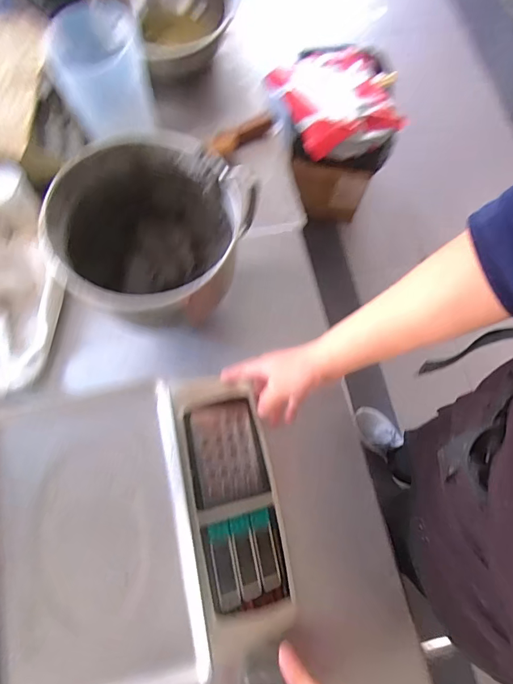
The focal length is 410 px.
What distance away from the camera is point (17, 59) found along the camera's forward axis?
2.215 ft

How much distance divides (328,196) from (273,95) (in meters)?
0.39

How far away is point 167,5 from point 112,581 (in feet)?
3.46

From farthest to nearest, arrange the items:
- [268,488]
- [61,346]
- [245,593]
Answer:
1. [61,346]
2. [268,488]
3. [245,593]

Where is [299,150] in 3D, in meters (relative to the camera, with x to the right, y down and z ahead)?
(0.141, -0.625, 1.333)

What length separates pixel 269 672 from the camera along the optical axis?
53.6 centimetres

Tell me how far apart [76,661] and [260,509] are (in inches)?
10.01

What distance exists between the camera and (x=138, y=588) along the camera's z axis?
47.0 cm

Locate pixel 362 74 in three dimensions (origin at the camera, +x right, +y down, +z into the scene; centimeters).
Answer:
(36.1, -91.0, 139.2)

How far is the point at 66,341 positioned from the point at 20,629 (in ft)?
1.24

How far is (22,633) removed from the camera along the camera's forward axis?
0.45m

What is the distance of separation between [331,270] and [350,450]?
104.6cm

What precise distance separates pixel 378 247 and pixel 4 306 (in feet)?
4.40

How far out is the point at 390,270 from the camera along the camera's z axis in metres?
1.61

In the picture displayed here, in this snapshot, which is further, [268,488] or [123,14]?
[123,14]

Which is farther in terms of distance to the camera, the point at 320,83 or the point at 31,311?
the point at 320,83

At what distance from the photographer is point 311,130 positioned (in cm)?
121.7

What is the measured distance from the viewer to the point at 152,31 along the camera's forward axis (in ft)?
2.92

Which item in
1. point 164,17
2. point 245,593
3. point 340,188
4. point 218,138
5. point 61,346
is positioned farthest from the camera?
point 340,188

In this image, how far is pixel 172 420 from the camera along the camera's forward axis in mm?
518

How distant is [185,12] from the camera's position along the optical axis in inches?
34.74

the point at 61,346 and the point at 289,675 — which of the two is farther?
the point at 61,346

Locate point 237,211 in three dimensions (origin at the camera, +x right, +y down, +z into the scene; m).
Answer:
(-0.025, -0.170, 0.535)
